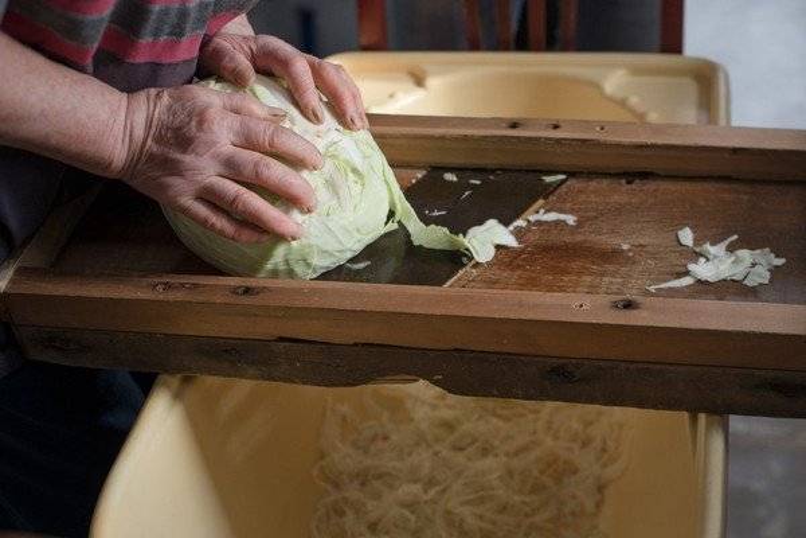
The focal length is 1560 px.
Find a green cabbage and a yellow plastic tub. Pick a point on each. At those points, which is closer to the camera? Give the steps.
Green cabbage: at (337, 209), depth ≈ 134.9 cm
Yellow plastic tub: at (542, 85), depth ≈ 176.6 cm
Depths: 134.9 < 176.6
Closer to the camera: green cabbage
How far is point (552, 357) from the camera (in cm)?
125.3
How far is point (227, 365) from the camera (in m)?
1.333
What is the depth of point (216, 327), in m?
1.305
